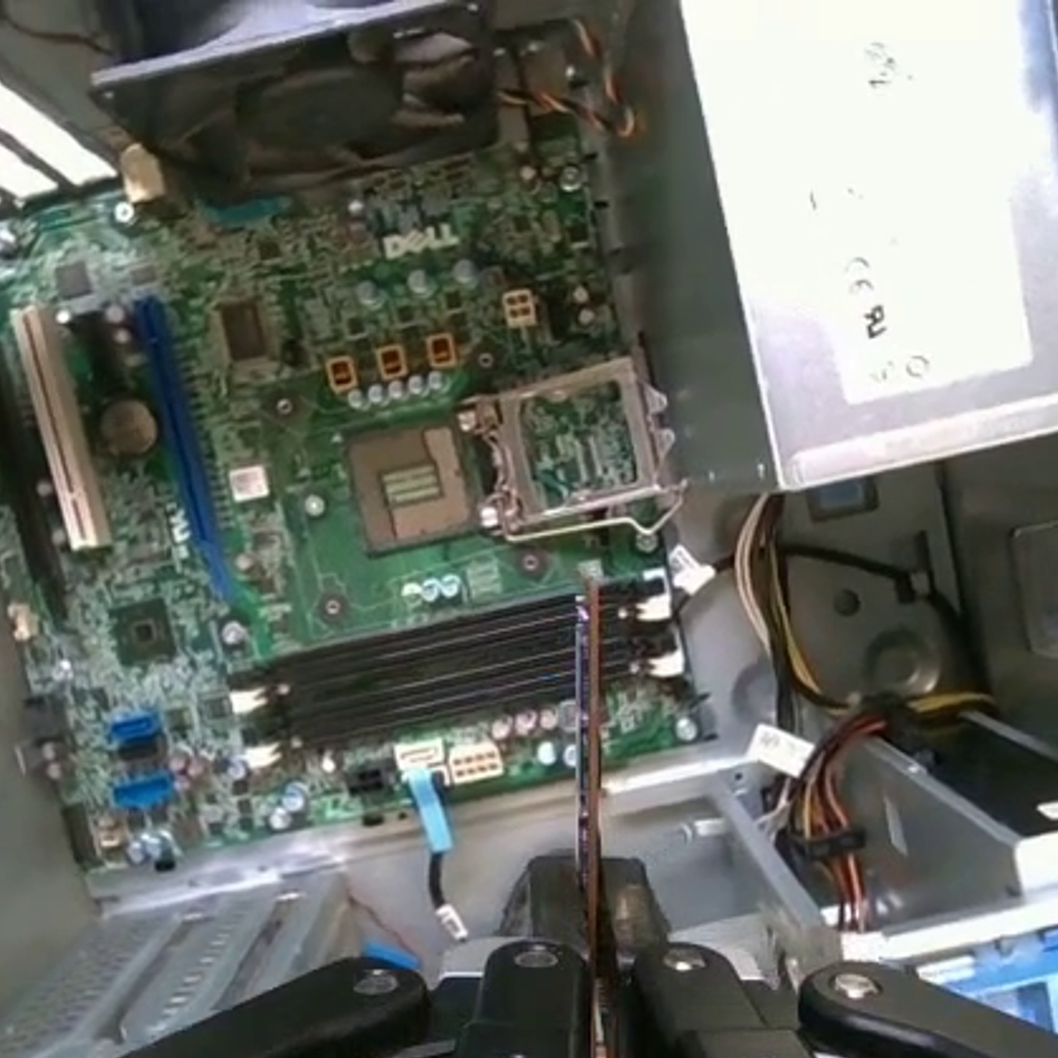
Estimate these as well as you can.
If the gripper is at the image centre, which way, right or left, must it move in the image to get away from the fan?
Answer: Right
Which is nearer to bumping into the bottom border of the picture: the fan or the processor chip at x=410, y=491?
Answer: The processor chip
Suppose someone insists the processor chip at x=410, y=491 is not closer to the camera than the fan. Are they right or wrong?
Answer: Right
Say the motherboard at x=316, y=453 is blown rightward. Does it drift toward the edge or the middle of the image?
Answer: The middle
